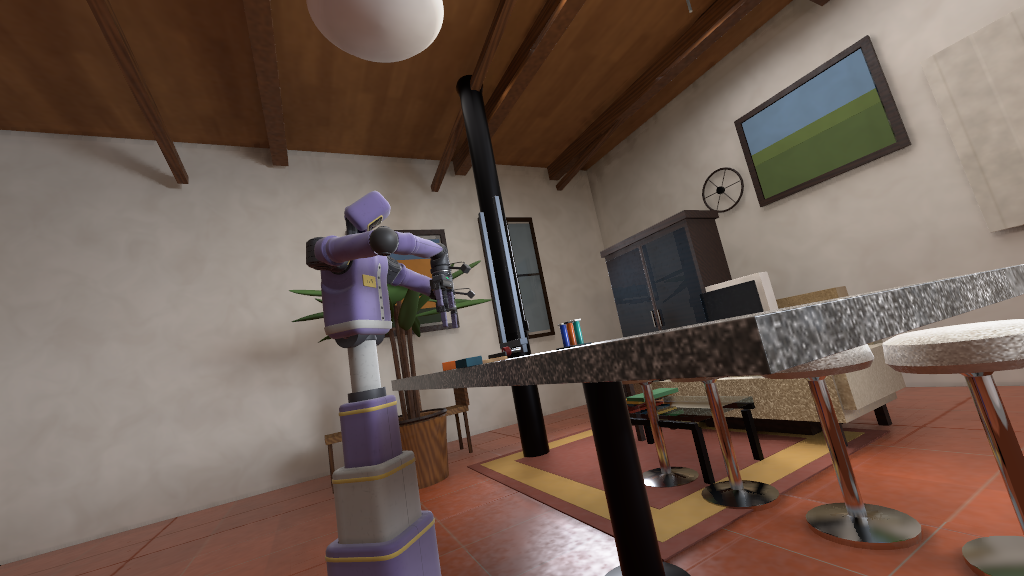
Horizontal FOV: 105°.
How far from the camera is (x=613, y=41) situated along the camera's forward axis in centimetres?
449.9

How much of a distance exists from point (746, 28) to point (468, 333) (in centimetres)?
523.0

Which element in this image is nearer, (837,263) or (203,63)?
(203,63)

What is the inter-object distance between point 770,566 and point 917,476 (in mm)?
1189

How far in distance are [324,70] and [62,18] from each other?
191.4 cm

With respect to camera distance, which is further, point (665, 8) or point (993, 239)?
point (665, 8)

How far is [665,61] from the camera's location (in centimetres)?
475.6

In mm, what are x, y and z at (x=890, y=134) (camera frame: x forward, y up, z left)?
(3730, 1452, -3581)

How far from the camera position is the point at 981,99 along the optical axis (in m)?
3.20

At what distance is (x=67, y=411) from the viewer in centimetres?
387.2

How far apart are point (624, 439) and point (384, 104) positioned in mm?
4794

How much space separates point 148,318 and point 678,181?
22.705 feet

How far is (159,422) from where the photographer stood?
4.15 meters

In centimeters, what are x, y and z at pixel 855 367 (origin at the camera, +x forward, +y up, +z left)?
(158.5, -32.0, -138.1)

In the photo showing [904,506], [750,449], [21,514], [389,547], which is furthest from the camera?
[21,514]

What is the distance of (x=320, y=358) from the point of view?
4943mm

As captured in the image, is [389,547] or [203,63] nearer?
[389,547]

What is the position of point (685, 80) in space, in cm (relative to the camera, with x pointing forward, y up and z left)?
(546.1, 287.4, -240.3)

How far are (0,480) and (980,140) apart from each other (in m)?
8.99

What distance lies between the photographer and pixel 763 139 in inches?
186.51

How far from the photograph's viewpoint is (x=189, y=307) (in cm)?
448.7

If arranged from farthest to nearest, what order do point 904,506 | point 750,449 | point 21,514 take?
point 21,514 > point 750,449 > point 904,506

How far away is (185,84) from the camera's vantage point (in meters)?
4.01
